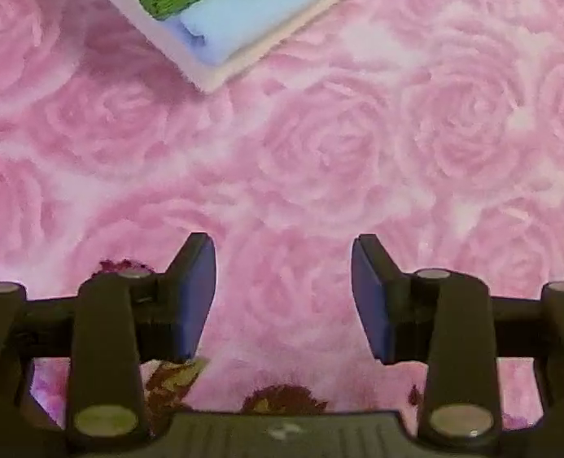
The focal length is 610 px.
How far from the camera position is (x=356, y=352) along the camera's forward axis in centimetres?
40.0

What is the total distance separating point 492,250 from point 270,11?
221 millimetres

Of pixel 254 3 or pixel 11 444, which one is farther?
pixel 254 3

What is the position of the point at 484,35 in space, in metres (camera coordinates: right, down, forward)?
(0.165, -0.152, 0.462)

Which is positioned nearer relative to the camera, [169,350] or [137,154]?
[169,350]

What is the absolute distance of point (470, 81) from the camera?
0.45 meters

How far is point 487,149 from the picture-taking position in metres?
0.43

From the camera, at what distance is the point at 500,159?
1.415 ft

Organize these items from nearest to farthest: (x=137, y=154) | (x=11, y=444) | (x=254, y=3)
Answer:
(x=11, y=444)
(x=254, y=3)
(x=137, y=154)

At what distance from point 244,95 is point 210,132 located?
0.04 meters

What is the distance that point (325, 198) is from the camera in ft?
1.42

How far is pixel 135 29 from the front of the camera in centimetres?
43.4

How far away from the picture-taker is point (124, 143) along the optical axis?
420 mm

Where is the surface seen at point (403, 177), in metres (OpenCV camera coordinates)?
(0.087, -0.036, 0.436)

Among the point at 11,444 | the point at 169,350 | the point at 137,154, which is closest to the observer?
the point at 11,444

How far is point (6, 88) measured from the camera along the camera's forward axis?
0.41 m

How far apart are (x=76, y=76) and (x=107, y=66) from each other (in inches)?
0.95

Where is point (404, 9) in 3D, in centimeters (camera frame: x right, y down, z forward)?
(10.0, -17.6, 47.0)

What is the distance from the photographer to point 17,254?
0.39m

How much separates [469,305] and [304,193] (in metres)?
0.34

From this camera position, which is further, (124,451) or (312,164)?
(312,164)

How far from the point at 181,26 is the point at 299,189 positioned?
0.456ft

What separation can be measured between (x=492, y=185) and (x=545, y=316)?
0.35m
